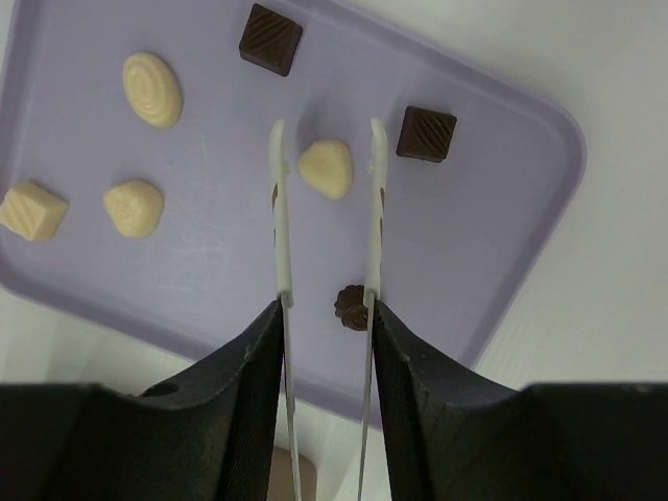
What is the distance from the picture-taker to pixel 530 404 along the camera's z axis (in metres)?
0.039

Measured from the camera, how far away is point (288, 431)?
0.921ft

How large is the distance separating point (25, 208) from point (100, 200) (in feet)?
0.123

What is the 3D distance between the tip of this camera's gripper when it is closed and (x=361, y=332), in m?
0.118

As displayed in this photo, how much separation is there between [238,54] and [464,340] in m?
0.217

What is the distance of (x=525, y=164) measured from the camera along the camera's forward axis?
0.765 feet

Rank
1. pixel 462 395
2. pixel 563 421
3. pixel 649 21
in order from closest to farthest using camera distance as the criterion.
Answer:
pixel 563 421
pixel 462 395
pixel 649 21

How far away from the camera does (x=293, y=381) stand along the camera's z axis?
0.270 m

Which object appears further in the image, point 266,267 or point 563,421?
point 266,267

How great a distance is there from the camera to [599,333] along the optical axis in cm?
26.2

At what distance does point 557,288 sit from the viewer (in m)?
0.254

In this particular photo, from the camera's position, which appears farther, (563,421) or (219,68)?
(219,68)

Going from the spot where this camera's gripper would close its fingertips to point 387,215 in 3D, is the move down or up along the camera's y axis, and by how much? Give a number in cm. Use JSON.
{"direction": "up", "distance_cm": 4.2}

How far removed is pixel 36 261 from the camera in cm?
24.9

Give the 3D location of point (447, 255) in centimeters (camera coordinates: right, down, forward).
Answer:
(7.0, 0.2, 24.7)

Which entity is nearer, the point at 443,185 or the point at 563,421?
the point at 563,421

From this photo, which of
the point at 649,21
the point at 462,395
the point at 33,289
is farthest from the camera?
the point at 33,289

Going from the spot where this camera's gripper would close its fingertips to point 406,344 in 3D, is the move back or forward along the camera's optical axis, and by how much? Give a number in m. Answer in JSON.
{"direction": "back", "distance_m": 0.046}

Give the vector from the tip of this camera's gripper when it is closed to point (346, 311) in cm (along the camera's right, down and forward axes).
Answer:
(1.0, 1.5, 9.4)

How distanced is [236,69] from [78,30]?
3.36 inches

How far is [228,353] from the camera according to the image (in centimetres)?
9.8

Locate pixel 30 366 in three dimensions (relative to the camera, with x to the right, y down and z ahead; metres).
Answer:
(-0.201, 0.077, 0.269)

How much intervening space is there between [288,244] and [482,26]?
0.524 feet

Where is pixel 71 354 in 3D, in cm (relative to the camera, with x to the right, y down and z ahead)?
(-17.2, 6.8, 26.7)

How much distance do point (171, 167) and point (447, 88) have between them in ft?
0.529

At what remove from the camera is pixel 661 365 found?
0.882 feet

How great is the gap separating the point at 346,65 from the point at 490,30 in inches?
3.10
